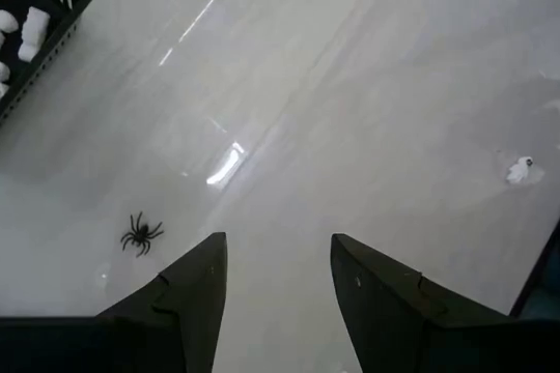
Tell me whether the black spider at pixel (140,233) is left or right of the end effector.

left

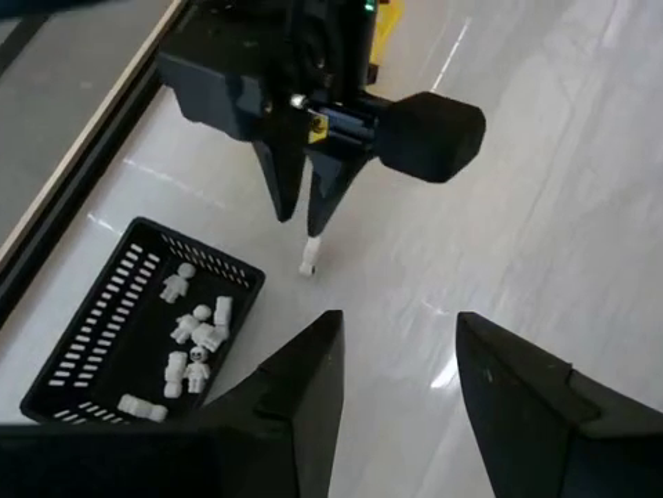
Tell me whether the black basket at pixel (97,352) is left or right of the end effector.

left

